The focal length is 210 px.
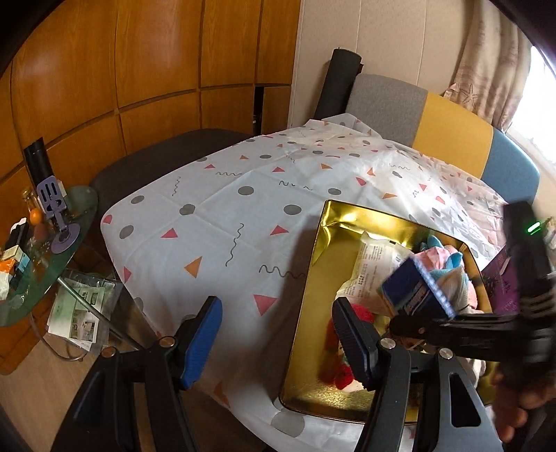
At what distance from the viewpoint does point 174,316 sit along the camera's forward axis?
21.3 cm

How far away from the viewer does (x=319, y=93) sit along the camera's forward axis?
1.14m

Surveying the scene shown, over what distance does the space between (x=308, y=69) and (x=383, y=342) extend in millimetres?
1567

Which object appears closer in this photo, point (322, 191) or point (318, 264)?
point (318, 264)

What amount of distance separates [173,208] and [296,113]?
4.397 ft

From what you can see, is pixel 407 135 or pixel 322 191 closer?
pixel 322 191

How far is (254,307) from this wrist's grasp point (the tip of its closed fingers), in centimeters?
10.8

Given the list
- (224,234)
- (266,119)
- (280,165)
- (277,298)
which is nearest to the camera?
(277,298)

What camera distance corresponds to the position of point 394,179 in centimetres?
44.9

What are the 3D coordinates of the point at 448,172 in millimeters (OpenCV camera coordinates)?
(750, -307, 666)

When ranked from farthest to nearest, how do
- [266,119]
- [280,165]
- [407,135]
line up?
[266,119], [407,135], [280,165]

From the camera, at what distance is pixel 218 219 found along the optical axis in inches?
13.25

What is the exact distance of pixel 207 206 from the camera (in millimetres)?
360

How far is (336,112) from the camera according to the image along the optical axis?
38.01 inches

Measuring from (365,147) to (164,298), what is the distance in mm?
678

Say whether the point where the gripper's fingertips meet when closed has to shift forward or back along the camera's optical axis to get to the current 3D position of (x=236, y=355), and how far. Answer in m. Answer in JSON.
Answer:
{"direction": "forward", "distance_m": 0.059}

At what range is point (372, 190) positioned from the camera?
1.417 feet

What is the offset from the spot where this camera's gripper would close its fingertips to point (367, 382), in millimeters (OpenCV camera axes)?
(33, 16, -70)

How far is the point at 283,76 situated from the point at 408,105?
0.81m

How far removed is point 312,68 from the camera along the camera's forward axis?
1.05m

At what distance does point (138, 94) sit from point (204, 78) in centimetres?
32.5

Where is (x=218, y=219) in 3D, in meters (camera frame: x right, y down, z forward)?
(-0.093, -0.038, 0.336)

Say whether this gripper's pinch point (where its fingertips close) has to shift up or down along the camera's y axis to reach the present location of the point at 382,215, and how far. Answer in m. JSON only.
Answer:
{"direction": "up", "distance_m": 0.078}

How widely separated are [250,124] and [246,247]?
3.527 feet

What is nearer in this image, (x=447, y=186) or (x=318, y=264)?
(x=318, y=264)

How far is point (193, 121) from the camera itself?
796 millimetres

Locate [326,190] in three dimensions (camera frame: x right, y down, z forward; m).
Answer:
(0.104, -0.107, 0.422)
